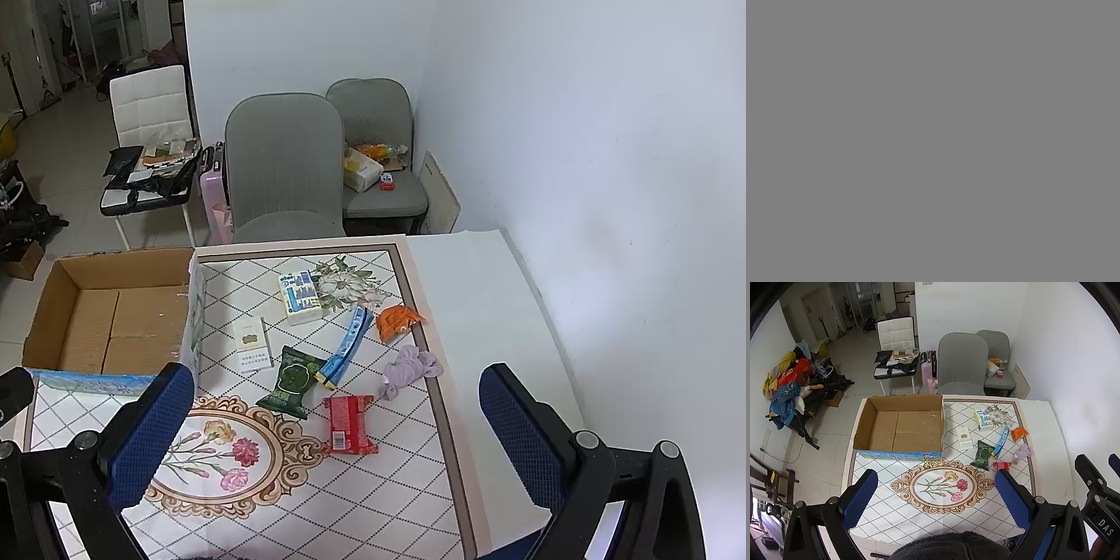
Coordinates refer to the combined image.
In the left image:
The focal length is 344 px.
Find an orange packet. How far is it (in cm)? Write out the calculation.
Pixel: (396, 321)
Opposite edges: (378, 332), (412, 309)
Apparent span = sqrt((412 - 378)^2 + (332 - 309)^2) = 41 px
Real span ≈ 7.7 cm
Distance = focal length * real span / apparent span = 344 * 7.7 / 41 = 64.6 cm
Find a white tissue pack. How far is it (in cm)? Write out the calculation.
Pixel: (302, 297)
Opposite edges: (295, 272), (306, 320)
Apparent span = sqrt((306 - 295)^2 + (320 - 272)^2) = 49 px
Real span ≈ 9.4 cm
Distance = focal length * real span / apparent span = 344 * 9.4 / 49 = 66.0 cm
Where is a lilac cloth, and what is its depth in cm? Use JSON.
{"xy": [411, 369], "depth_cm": 56.3}
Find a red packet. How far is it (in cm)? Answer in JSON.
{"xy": [347, 424], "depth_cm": 50.5}
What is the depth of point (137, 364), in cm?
54.4
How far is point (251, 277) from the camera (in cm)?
69.7
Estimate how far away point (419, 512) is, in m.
0.437
